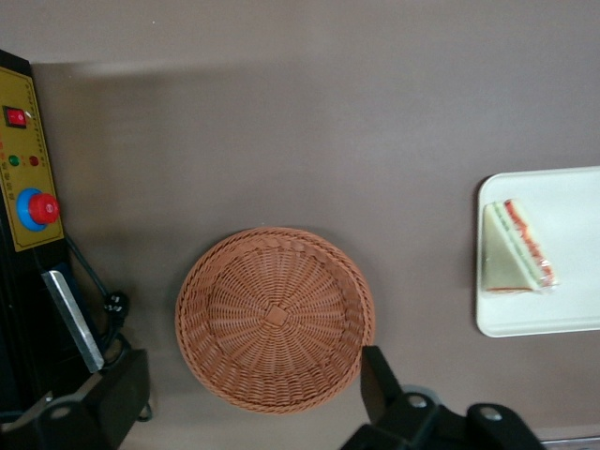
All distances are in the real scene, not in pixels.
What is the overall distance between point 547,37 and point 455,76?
5.49 inches

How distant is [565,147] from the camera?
0.55 meters

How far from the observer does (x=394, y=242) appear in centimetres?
56.9

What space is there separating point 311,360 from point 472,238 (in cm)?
32.1

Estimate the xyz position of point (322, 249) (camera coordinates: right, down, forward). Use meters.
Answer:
(0.028, 0.028, 0.512)

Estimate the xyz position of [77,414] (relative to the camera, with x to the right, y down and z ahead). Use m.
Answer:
(-0.059, 0.048, 0.095)

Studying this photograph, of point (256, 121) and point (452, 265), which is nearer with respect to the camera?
point (256, 121)

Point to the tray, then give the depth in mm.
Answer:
(562, 314), 591 mm

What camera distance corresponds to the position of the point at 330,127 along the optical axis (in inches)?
21.09

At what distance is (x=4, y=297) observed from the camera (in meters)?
0.42

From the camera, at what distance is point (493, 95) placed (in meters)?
0.53

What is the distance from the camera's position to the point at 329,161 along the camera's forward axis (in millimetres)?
544

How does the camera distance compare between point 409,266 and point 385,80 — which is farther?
point 409,266

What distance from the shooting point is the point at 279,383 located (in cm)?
58.1

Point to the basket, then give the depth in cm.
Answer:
(275, 316), 57.5 cm

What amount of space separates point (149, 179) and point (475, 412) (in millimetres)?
540

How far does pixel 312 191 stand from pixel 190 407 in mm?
418

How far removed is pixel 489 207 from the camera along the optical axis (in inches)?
21.91

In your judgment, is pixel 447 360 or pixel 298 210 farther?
pixel 447 360
